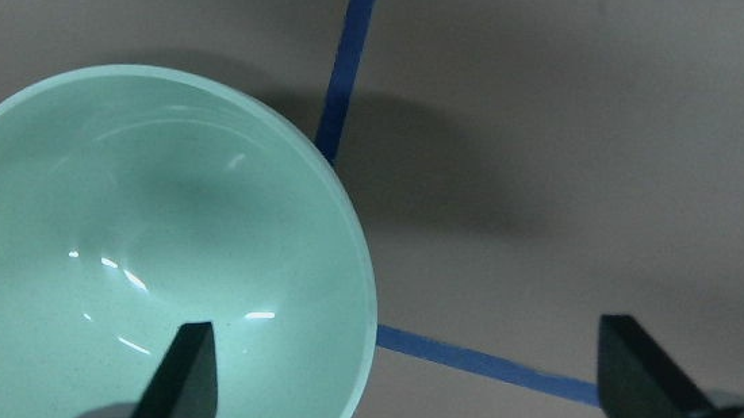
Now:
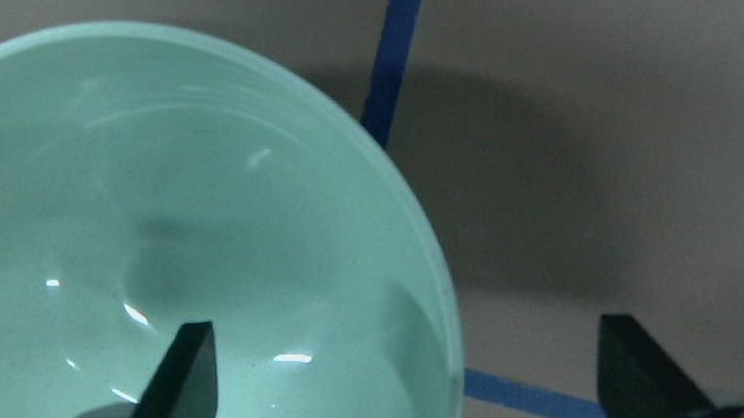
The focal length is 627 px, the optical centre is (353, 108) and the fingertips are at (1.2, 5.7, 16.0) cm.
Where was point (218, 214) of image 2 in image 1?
[203, 203]
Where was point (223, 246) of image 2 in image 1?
[207, 229]
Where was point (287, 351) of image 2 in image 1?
[255, 310]
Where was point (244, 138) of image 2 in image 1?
[223, 145]
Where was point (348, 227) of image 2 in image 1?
[304, 215]
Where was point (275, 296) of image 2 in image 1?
[246, 269]
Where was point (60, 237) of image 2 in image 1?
[77, 222]
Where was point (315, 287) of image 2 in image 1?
[277, 263]
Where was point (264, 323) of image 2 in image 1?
[237, 291]
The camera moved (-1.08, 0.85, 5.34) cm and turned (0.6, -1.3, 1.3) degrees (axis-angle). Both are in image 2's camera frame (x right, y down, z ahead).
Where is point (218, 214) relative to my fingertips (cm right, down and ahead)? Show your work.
Same point in image 1: (203, 203)
Lens distortion: small
Without the rotation = (203, 203) rotated by (-0.6, 1.3, -1.3) degrees = (220, 212)
Shift in x = 220 − 218 = 2 px, too small to triangulate
Estimated depth ≈ 19.8 cm
Right of the camera = (x − centre x) × depth ÷ focal length = (218 − 353) × 19.8 ÷ 627 = -4.3 cm
Down from the camera = (y − centre y) × depth ÷ focal length = (214 − 108) × 19.8 ÷ 627 = 3.3 cm
Offset = (right, down, depth) − fingertips = (-4.3, 3.3, 19.8) − (1.2, 5.7, 16.0) = (-5.5, -2.4, 3.8) cm
Between the fingers? no
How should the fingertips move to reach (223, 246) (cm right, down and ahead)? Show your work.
Same point in image 1: (207, 229)
Lens distortion: small
Without the rotation = (207, 229) rotated by (-0.6, 1.3, -1.3) degrees = (224, 238)
Shift in y = 238 − 246 = -8 px, too small to triangulate
Estimated depth ≈ 19.9 cm
Right of the camera = (x − centre x) × depth ÷ focal length = (223 − 353) × 19.9 ÷ 627 = -4.1 cm
Down from the camera = (y − centre y) × depth ÷ focal length = (246 − 108) × 19.9 ÷ 627 = 4.4 cm
Offset = (right, down, depth) − fingertips = (-4.1, 4.4, 19.9) − (1.2, 5.7, 16.0) = (-5.3, -1.3, 3.9) cm
Between the fingers? no
